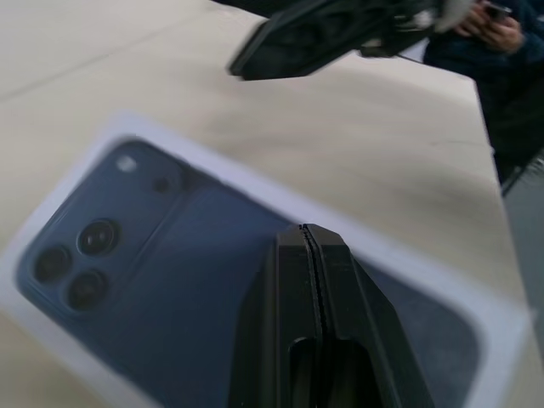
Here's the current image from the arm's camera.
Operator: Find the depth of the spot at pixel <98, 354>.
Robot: about 115 mm
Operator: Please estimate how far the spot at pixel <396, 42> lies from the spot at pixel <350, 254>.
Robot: about 135 mm
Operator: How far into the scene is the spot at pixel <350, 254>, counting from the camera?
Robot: about 74 mm
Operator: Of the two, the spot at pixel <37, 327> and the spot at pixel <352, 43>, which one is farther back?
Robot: the spot at pixel <352, 43>
